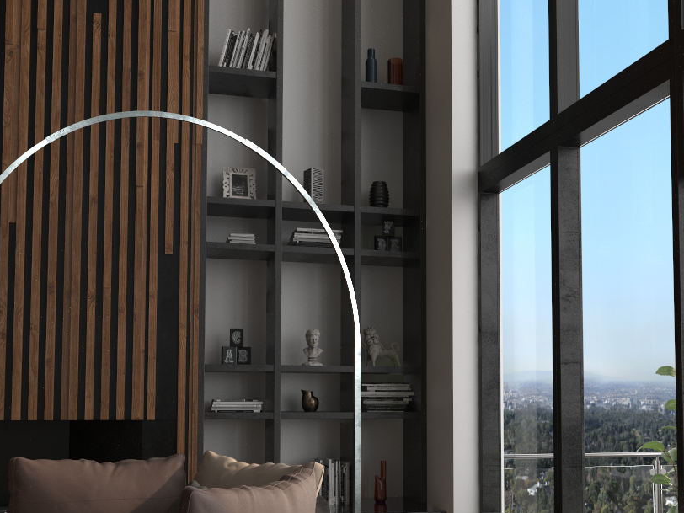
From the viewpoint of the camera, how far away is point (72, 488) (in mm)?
2938

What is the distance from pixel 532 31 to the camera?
4.26 metres

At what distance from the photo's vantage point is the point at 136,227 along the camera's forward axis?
13.9 ft

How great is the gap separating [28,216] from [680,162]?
3.27 meters

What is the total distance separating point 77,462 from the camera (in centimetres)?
304

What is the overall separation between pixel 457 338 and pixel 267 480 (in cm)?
183

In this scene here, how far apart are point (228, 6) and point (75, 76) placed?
51.3 inches

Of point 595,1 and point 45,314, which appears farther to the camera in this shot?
point 45,314

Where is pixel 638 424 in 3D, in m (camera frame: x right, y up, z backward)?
(1.25, -0.71, -3.08)

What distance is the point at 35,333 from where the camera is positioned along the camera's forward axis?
3993 mm

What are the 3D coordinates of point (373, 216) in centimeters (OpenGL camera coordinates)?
(20, 26, -489)

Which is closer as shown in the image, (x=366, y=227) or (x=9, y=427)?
(x=9, y=427)

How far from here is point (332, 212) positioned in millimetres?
4797

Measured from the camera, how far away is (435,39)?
495 cm

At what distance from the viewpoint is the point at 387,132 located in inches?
209

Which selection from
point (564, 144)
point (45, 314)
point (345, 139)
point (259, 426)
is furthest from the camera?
point (345, 139)

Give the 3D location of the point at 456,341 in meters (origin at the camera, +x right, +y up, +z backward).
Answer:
(0.67, -0.50, -4.35)

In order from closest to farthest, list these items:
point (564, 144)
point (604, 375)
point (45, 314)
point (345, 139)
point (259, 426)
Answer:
point (604, 375) → point (564, 144) → point (45, 314) → point (259, 426) → point (345, 139)

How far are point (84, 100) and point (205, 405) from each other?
1956 millimetres

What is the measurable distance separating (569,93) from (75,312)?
283 cm

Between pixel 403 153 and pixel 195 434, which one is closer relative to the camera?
pixel 195 434

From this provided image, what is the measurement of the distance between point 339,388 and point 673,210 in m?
2.62

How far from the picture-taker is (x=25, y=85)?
4222 mm
